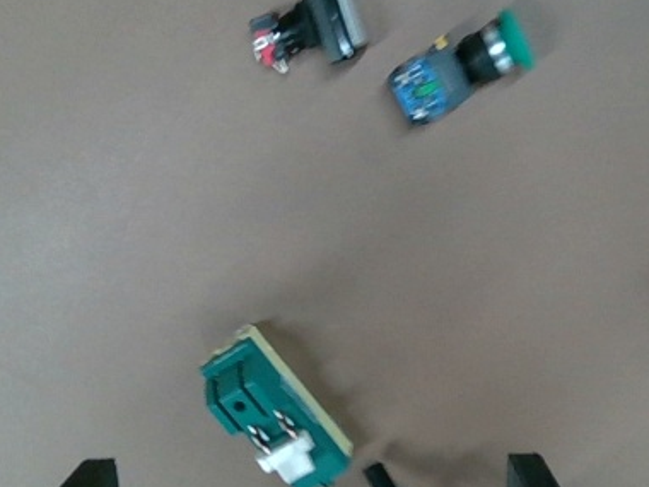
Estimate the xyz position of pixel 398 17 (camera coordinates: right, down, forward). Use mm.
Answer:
(44, -134, 387)

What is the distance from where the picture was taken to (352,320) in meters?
0.459

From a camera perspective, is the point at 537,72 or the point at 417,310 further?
the point at 417,310

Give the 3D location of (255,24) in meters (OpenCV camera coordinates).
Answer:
(-0.040, -0.128, 0.385)

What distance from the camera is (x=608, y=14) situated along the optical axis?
14.57 inches

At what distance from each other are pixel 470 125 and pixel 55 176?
276 millimetres

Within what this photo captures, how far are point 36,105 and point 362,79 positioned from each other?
21.4 centimetres

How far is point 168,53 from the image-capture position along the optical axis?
41.3cm

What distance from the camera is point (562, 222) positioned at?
416 mm

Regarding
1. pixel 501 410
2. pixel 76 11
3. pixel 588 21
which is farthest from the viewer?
pixel 501 410

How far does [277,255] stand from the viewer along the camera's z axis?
449mm

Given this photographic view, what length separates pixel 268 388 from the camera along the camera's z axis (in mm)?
441

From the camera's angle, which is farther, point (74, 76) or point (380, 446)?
point (380, 446)

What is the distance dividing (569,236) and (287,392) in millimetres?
214

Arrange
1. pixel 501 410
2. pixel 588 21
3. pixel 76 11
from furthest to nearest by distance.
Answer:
pixel 501 410 → pixel 76 11 → pixel 588 21

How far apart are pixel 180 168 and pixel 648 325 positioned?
32.8cm

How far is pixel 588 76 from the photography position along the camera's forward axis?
0.383 meters

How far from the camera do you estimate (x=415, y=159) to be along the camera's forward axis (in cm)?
41.4

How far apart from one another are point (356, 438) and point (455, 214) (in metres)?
0.186

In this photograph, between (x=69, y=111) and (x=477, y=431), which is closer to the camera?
(x=69, y=111)

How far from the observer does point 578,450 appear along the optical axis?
0.471 meters

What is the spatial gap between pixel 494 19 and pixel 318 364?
0.259 metres

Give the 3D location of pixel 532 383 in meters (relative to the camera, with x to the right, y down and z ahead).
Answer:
(0.145, 0.098, 0.458)
